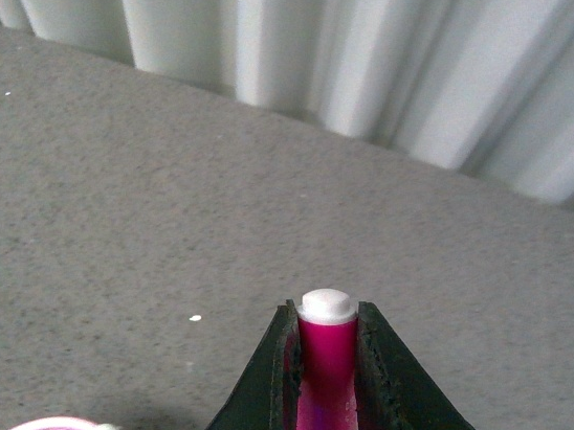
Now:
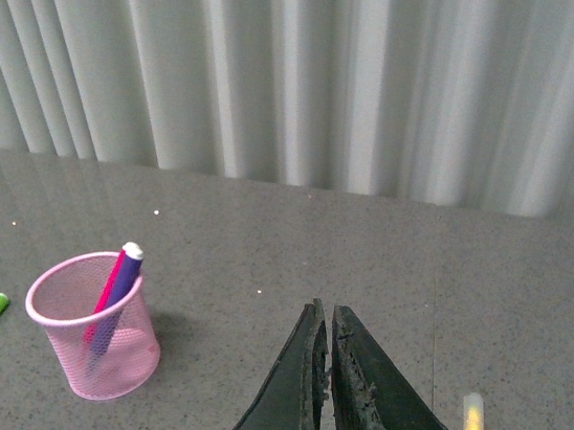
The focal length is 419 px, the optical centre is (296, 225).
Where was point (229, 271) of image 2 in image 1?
[258, 325]
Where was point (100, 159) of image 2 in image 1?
[40, 36]
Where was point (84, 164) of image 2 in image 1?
[14, 43]
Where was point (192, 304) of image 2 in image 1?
[206, 400]
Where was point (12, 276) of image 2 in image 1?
out of view
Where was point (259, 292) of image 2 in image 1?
hidden
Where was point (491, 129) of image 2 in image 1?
out of view
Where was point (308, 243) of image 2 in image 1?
[368, 270]
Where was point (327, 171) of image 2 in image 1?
[391, 119]
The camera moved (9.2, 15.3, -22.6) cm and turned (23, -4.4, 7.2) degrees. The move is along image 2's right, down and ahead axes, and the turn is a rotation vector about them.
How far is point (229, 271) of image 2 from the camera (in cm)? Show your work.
Same point in image 1: (258, 325)
Lens distortion: small
Corrected for the turn = (258, 325) rotated by (-23, 4.4, -7.2) degrees = (314, 536)
Parallax in y = 536 − 271 = 265 px
Pixels from centre = 536 − 225 = 311 px
Depth = (focal length × move down − pixels from centre × move ahead) ÷ parallax = (419 × 15.3 − 311 × (-22.6)) ÷ 265 = (6410.7 − (-7028.6)) ÷ 265 = 13439.3 ÷ 265 = 50.7 cm
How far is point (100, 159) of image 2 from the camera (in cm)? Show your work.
Same point in image 1: (40, 36)
Lens distortion: small
Corrected for the turn = (40, 36) rotated by (-23, 4.4, -7.2) degrees = (90, 246)
Parallax in y = 246 − 159 = 87 px
Pixels from centre = 246 − 225 = 21 px
Depth = (focal length × move down − pixels from centre × move ahead) ÷ parallax = (419 × 15.3 − 21 × (-22.6)) ÷ 87 = (6410.7 − (-474.6)) ÷ 87 = 6885.3 ÷ 87 = 79.1 cm
